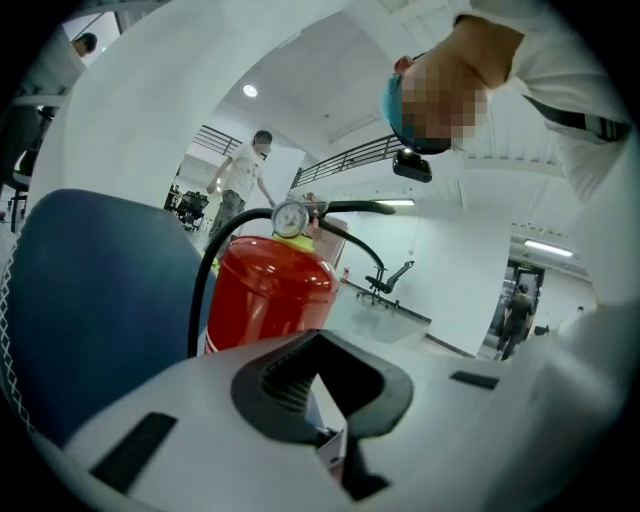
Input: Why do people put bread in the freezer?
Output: Freezing bread keeps it from going stale or mouldy for longer.
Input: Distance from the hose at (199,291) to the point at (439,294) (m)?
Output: 3.2 meters.
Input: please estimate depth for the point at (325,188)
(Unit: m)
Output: 3.8 meters.
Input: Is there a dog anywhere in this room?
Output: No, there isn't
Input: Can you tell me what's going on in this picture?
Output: A fisheye view shows a red fire extinguisher beside a blue surface in a bright white room, with a person in a cap leaning in close and other people in the background.
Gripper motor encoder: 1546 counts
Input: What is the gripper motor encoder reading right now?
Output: 1546 counts
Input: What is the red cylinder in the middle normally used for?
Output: Putting out fires
